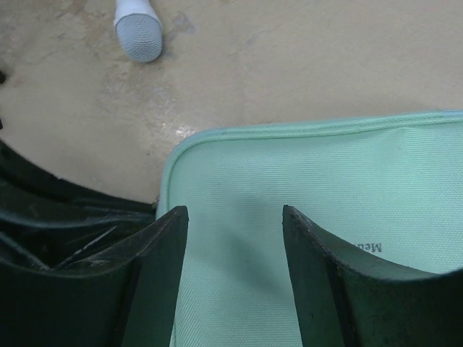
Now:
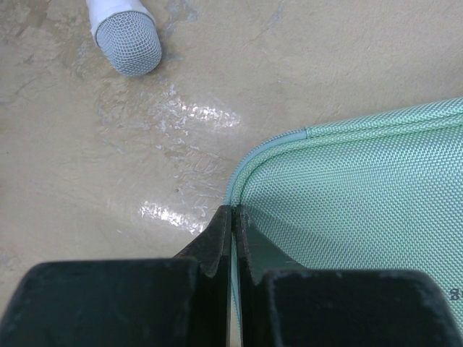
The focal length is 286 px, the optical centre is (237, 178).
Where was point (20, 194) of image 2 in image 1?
[21, 135]
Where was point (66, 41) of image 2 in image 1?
[93, 29]
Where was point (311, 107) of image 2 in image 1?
[261, 109]
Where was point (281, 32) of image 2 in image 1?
[251, 54]
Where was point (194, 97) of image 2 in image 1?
[178, 87]
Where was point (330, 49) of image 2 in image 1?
[283, 72]
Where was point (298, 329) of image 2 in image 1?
on the gripper
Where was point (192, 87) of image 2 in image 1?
[179, 79]
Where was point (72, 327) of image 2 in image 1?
on the gripper
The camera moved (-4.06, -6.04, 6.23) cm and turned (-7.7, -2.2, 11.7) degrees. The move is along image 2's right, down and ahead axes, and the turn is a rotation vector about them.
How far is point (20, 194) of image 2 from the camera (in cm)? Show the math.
Match in image 1: (21, 135)
Lens distortion: small
With the camera's turn undone = (21, 135) rotated by (7.7, 2.2, -11.7) degrees = (26, 141)
Parallax in y = 141 - 194 = -53 px
Pixels from centre = 141 - 178 = -37 px
Depth = (focal length · move down - pixels from centre · move ahead) / parallax = (286 · (-6.04) - (-37) · 6.23) / (-53) = (-1727.44 - (-230.51)) / (-53) = -1496.93 / (-53) = 28.2 cm
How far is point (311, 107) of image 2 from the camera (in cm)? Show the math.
Match in image 1: (261, 109)
Lens distortion: small
With the camera's turn undone = (261, 109) rotated by (7.7, 2.2, -11.7) degrees = (254, 62)
Parallax in x = 254 - 311 = -57 px
Pixels from centre = 254 - 237 = 17 px
Depth = (focal length · move right - pixels from centre · move ahead) / parallax = (286 · (-4.06) - 17 · 6.23) / (-57) = (-1161.16 - 105.91) / (-57) = -1267.07 / (-57) = 22.2 cm
